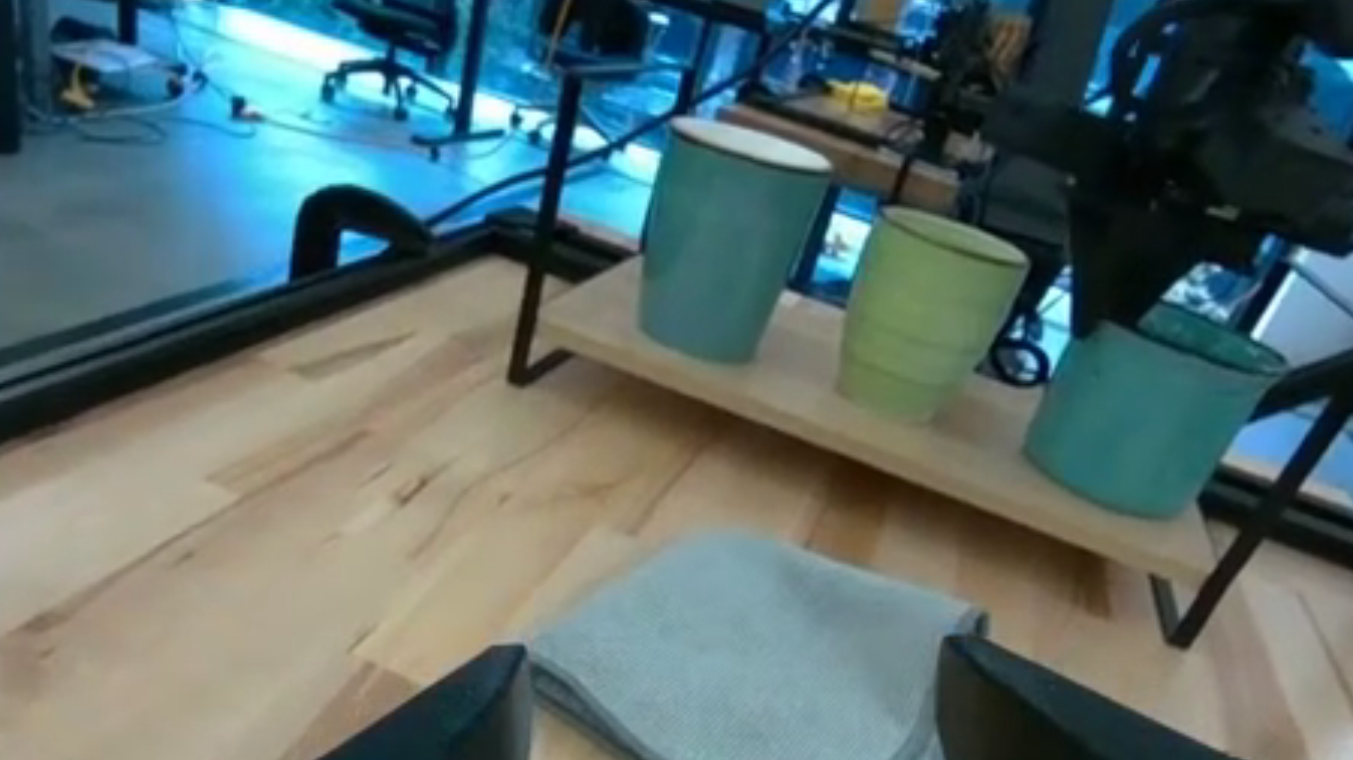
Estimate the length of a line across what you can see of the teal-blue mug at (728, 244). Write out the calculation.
Physical span ≈ 8.6 cm
Opposite edges: (648, 218), (791, 266)
Span in the image = √((791 - 648)² + (266 - 218)²) = 151 px
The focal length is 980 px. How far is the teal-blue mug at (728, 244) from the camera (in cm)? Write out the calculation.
Depth = focal length × physical span / span in the image = 980 × 8.6 / 151 = 55.8 cm
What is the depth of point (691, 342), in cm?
57.3
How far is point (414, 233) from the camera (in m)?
0.687
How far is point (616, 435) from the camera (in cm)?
56.8
